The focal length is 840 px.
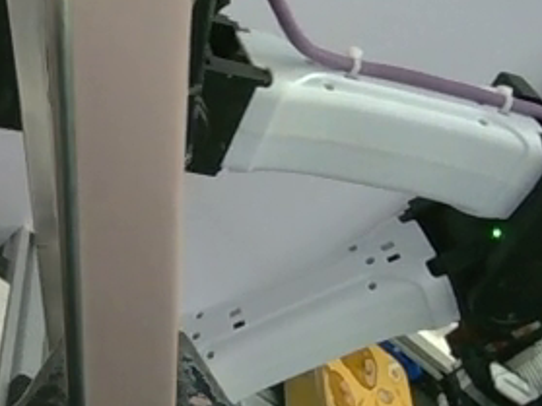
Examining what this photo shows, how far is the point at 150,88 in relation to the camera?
0.214 feet

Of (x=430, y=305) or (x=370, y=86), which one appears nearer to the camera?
(x=370, y=86)

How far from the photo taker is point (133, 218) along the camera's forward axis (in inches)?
2.81

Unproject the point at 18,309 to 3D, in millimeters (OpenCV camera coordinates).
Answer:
(-229, 97, 735)

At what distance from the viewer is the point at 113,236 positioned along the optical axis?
7.2 cm

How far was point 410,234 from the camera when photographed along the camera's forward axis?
0.549 m

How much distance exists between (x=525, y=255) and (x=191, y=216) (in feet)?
1.384

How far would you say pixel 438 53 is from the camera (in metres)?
0.827

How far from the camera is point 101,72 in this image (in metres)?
0.063

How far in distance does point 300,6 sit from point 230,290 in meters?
0.317

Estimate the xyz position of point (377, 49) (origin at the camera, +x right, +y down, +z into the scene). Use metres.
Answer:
(0.095, -0.142, 0.812)

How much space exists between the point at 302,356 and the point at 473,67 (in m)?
0.410

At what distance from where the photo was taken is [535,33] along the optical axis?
2.741 ft

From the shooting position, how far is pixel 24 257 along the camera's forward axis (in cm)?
79.8

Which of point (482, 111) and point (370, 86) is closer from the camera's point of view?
point (370, 86)

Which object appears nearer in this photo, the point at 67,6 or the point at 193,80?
the point at 67,6
